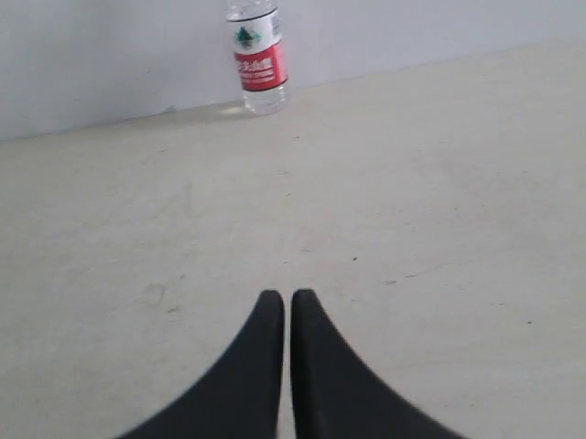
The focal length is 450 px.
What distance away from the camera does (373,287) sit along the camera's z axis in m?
0.34

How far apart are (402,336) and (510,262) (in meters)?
0.10

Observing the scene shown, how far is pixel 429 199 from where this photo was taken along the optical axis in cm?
41.1

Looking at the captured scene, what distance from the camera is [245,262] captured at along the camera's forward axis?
39.4 cm

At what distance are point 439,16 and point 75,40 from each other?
1.619ft

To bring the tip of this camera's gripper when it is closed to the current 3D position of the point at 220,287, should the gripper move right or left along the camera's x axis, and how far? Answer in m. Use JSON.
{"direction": "left", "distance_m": 0.059}

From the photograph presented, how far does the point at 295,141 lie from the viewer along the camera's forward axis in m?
0.55

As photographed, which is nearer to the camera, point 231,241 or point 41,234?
point 231,241

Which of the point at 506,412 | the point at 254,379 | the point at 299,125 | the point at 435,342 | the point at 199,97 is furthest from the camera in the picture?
the point at 199,97

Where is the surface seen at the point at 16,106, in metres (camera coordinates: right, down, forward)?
(-0.415, -0.143, 0.686)

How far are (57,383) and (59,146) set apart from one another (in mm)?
432

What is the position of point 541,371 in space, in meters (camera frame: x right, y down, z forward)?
(0.147, 0.100, 0.268)

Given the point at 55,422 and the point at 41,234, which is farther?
the point at 41,234

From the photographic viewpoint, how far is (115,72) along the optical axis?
0.65 meters

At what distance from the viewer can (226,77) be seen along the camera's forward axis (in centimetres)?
65.4

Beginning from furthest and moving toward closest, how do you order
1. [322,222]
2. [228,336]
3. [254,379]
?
[322,222], [228,336], [254,379]

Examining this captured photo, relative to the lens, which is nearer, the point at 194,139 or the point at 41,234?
the point at 41,234

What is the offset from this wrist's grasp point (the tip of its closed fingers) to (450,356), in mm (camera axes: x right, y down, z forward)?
(100, 66, 166)

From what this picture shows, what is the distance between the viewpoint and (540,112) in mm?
490

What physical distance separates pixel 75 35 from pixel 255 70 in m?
0.26

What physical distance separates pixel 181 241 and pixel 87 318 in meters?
0.10

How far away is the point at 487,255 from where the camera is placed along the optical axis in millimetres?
345

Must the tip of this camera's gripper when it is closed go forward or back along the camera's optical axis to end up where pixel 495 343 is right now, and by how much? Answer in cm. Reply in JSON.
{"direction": "forward", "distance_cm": 16.8}

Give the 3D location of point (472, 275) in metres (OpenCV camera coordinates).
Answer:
(0.132, 0.055, 0.333)

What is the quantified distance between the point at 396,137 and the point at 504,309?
250 millimetres

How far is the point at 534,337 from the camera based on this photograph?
0.29 metres

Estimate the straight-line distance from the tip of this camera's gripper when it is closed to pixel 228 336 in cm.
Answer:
23.0
